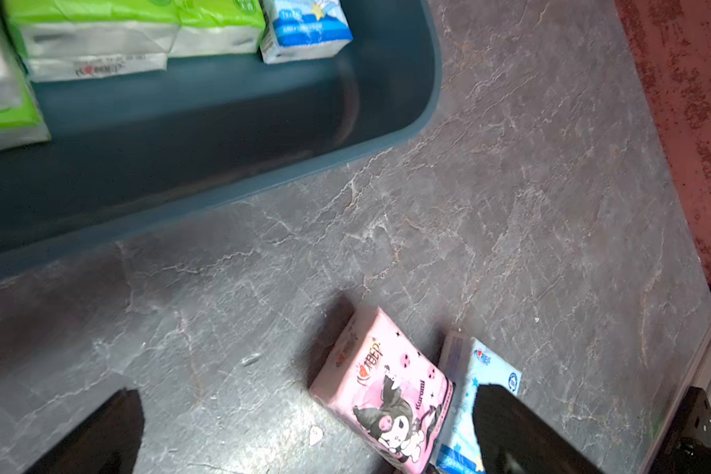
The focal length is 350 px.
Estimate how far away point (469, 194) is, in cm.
27.9
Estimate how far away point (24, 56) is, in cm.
12.2
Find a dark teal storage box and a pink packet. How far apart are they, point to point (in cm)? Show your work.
Dark teal storage box: pixel (173, 142), depth ≈ 17.3 cm
Pink packet: pixel (383, 389), depth ≈ 18.2 cm
Difference across the image ≈ 15.9 cm
Depth difference = 18.2 − 17.3 = 0.9 cm
Total distance = √(difference across the image² + depth difference²) = √(15.9² + 0.9²) = 15.9 cm
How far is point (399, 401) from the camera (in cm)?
18.3
